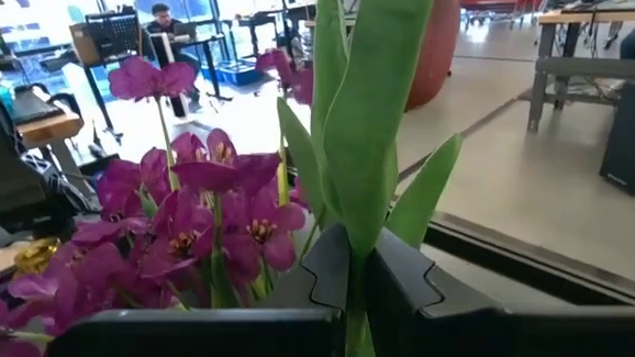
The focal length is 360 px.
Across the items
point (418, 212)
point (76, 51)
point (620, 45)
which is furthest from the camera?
point (76, 51)

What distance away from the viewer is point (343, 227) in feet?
0.312

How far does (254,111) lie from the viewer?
12.379 feet

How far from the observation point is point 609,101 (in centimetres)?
226.8

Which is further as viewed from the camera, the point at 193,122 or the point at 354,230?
the point at 193,122

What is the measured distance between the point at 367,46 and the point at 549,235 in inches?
76.44

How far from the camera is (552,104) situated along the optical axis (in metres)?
2.828

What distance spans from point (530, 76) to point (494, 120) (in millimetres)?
1321

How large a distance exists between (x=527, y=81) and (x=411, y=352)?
4241mm

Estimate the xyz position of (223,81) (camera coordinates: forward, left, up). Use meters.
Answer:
(4.591, 1.198, 1.237)

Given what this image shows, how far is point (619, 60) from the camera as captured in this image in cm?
205.4

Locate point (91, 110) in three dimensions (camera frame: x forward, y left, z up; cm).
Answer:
(361.2, 226.2, 68.3)

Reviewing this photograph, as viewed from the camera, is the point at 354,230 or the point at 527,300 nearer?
the point at 354,230

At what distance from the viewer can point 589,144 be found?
2.318 metres

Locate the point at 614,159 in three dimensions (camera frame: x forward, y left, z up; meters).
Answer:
(1.857, -1.600, 0.100)

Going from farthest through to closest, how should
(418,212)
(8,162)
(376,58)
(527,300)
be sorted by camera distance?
(8,162)
(527,300)
(418,212)
(376,58)

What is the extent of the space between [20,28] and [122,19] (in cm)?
91.4

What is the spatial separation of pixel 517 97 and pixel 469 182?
1.684 meters

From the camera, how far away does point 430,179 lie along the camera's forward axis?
162 mm

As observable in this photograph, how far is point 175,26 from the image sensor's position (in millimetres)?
3849

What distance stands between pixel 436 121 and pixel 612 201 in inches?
57.30

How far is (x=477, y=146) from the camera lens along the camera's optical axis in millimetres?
2514

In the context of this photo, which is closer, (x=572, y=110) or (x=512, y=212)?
(x=512, y=212)
